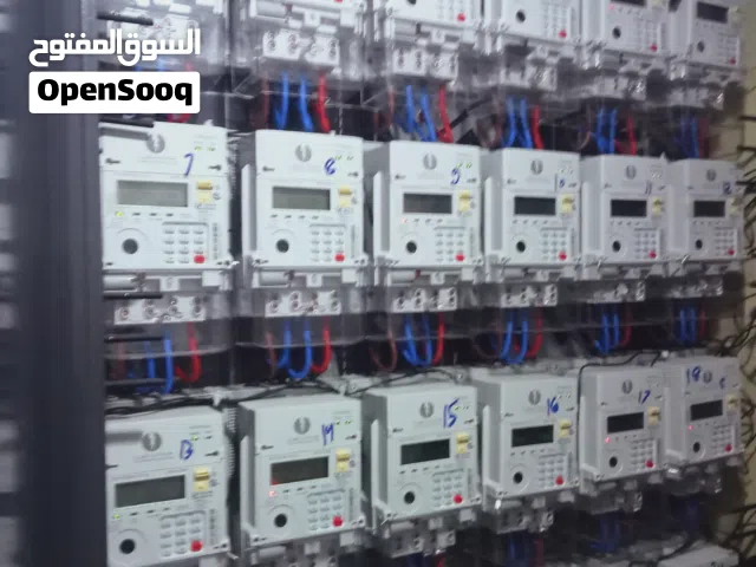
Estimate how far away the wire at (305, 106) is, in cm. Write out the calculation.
Edges: (301, 80), (309, 132)
Real span ≈ 6.1 cm
Apparent span = √((309 - 301)² + (132 - 80)²) = 53 px
Focal length ≈ 820 px
Distance from the camera = focal length · real span / apparent span = 820 · 6.1 / 53 = 94.4 cm
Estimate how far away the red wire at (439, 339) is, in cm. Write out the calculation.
Edges: (443, 314), (437, 365)
Real span ≈ 5.9 cm
Apparent span = √((443 - 437)² + (365 - 314)²) = 51 px
Distance from the camera = focal length · real span / apparent span = 820 · 5.9 / 51 = 94.9 cm
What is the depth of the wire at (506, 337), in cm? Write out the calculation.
Edges: (512, 313), (503, 361)
Real span ≈ 6.6 cm
Apparent span = √((512 - 503)² + (361 - 313)²) = 49 px
Distance from the camera = focal length · real span / apparent span = 820 · 6.6 / 49 = 110.4 cm
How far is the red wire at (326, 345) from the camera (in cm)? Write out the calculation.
Edges: (327, 322), (314, 374)
Real span ≈ 6.3 cm
Apparent span = √((327 - 314)² + (374 - 322)²) = 54 px
Distance from the camera = focal length · real span / apparent span = 820 · 6.3 / 54 = 95.7 cm
